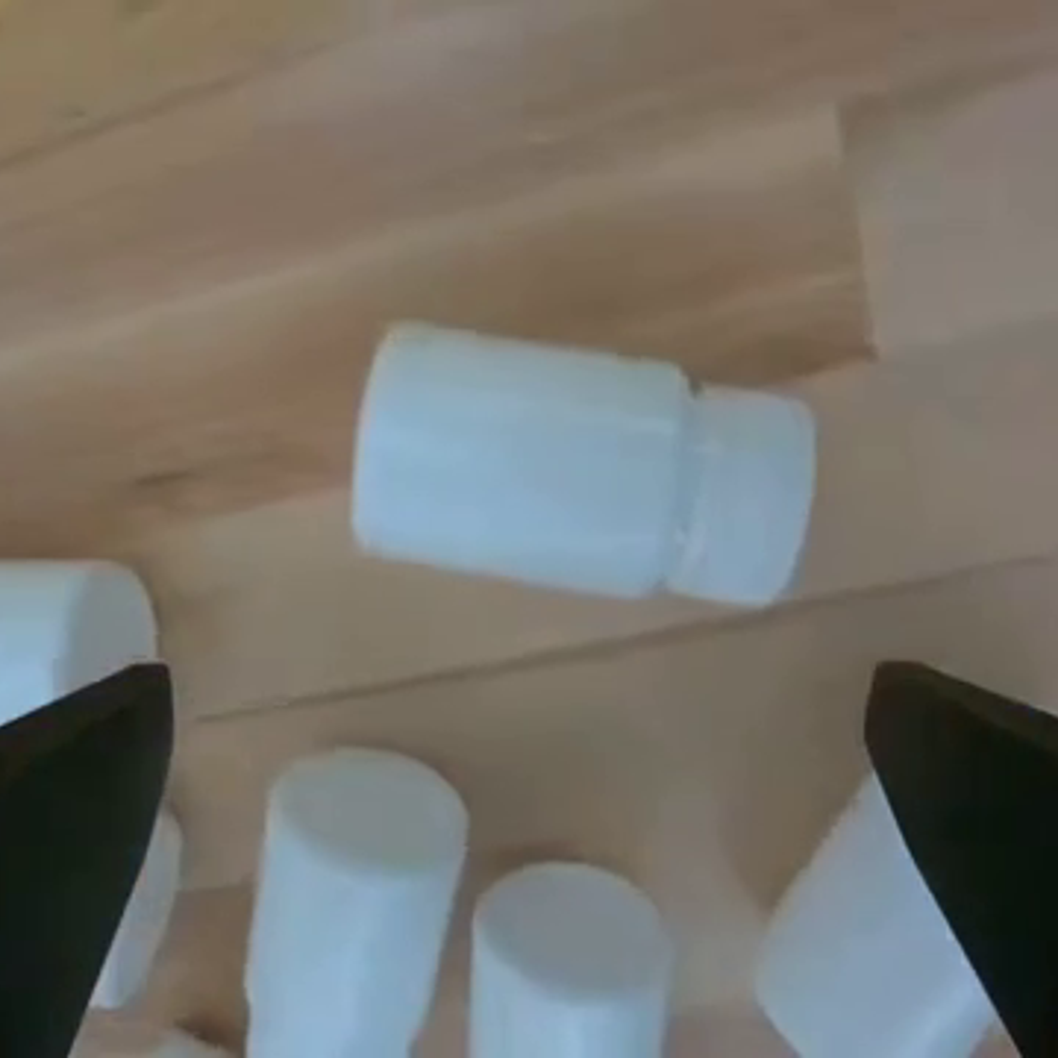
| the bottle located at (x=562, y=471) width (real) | 4 cm |
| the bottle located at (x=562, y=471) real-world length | 7 cm |
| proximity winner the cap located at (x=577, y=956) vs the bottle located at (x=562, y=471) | The bottle |
